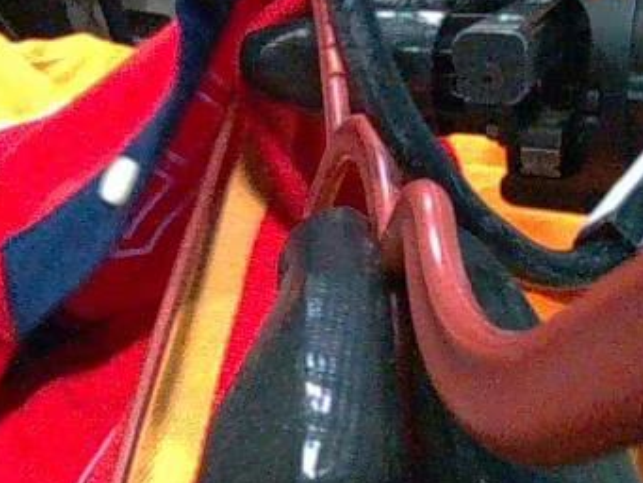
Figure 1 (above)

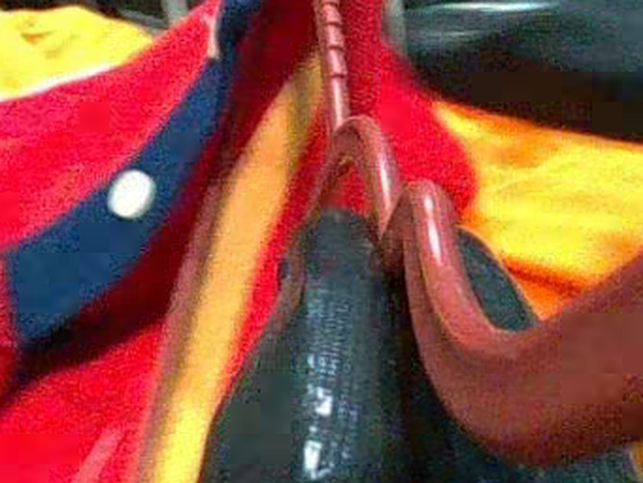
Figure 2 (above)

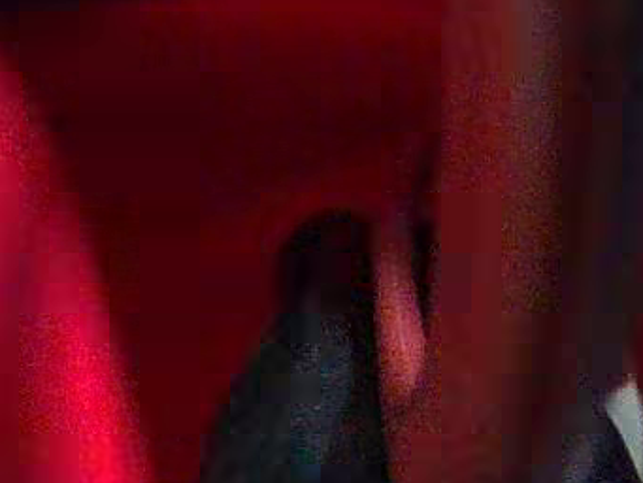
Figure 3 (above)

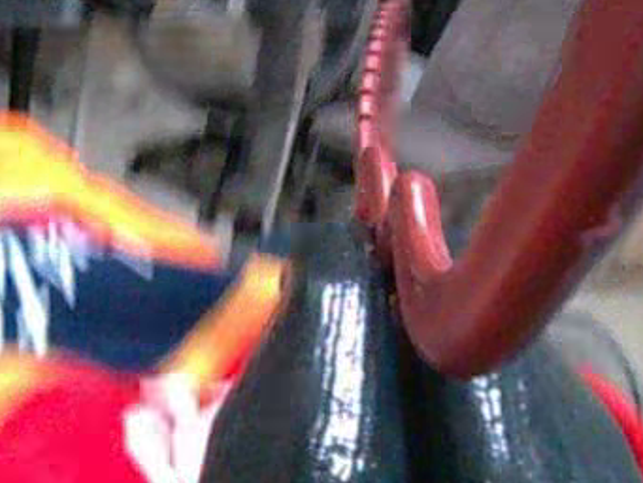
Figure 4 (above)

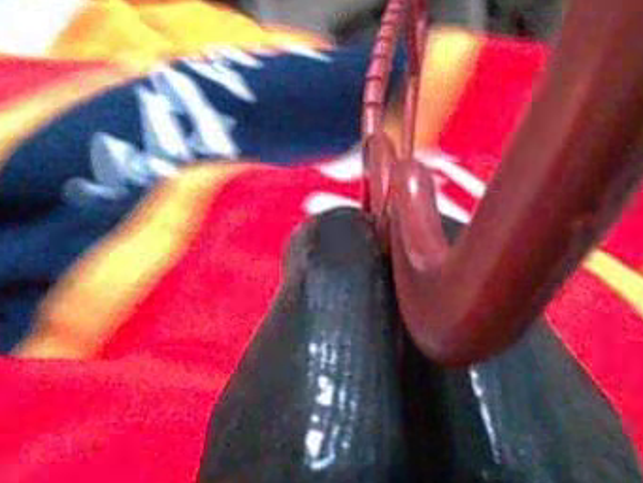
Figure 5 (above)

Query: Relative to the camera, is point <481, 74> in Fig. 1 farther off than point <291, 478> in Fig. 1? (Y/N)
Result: Y
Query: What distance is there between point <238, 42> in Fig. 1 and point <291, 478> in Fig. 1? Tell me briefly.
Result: 15.0 cm
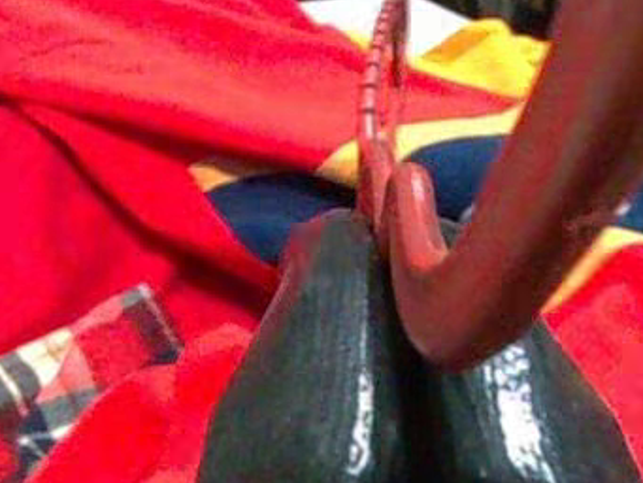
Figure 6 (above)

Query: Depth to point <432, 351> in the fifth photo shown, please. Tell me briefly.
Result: 6.2 cm or so.
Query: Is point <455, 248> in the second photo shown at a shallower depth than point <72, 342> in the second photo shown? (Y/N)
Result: Y
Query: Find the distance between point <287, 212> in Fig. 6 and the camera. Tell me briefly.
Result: Maybe 27.8 cm.
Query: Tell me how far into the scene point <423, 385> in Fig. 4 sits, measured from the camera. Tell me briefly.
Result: Maybe 6.7 cm.
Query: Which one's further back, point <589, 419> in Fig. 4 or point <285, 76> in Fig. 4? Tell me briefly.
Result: Point <285, 76> in Fig. 4 is the farther one.
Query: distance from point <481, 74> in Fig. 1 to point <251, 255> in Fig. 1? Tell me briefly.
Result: About 7.1 cm, straight-line.
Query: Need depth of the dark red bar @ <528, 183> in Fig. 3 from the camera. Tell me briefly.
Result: Its depth is about 6.0 cm.
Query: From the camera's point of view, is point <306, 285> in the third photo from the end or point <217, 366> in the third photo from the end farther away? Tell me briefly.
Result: Point <217, 366> in the third photo from the end, it's more distant.
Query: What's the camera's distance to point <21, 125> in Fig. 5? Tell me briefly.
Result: Depth: 26.4 cm.
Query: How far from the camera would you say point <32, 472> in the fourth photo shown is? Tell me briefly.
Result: I'd say 26.4 cm.
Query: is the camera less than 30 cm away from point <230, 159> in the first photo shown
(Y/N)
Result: Y
